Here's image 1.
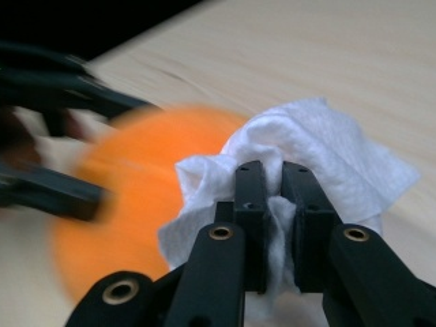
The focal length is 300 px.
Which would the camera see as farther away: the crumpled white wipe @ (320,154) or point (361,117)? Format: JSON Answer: {"result": "point (361,117)"}
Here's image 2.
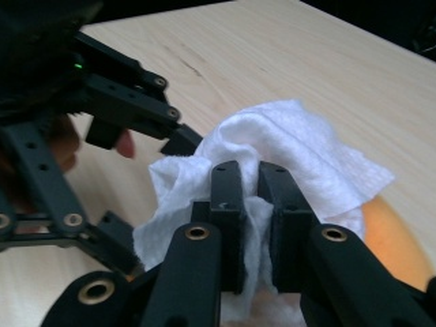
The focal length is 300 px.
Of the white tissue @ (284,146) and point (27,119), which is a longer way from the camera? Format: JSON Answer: {"result": "point (27,119)"}
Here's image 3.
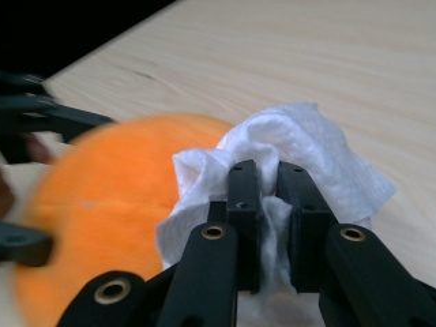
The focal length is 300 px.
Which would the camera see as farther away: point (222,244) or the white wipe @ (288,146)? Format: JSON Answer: {"result": "white wipe @ (288,146)"}
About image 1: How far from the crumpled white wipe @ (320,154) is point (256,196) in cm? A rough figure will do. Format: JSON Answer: {"result_cm": 3}
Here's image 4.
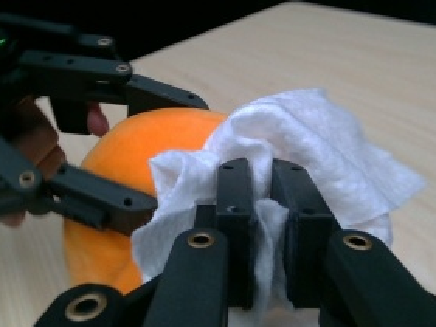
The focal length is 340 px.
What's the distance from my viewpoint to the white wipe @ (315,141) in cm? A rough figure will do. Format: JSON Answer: {"result_cm": 10}
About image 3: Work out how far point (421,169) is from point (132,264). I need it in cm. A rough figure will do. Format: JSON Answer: {"result_cm": 18}
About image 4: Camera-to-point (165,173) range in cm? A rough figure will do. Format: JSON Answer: {"result_cm": 10}
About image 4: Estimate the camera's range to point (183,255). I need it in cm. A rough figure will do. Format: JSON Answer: {"result_cm": 6}
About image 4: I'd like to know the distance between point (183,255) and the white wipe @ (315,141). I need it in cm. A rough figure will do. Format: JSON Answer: {"result_cm": 5}
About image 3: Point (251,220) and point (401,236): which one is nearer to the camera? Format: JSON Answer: {"result": "point (251,220)"}
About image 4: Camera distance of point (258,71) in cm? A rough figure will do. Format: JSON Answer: {"result_cm": 43}
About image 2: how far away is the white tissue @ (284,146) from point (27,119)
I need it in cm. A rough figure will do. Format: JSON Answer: {"result_cm": 11}
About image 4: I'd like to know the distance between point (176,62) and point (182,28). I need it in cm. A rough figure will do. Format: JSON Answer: {"result_cm": 29}
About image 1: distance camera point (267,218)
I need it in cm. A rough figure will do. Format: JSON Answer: {"result_cm": 8}
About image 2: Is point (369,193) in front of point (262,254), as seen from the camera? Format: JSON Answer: {"result": false}
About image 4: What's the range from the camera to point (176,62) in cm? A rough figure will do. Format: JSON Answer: {"result_cm": 50}
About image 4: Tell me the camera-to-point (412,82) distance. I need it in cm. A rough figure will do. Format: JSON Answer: {"result_cm": 36}
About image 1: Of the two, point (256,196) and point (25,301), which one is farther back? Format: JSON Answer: {"result": "point (25,301)"}
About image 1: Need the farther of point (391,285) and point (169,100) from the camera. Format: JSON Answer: {"result": "point (169,100)"}
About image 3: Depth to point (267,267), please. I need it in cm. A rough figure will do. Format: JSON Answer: {"result_cm": 8}
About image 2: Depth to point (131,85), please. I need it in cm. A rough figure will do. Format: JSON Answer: {"result_cm": 17}
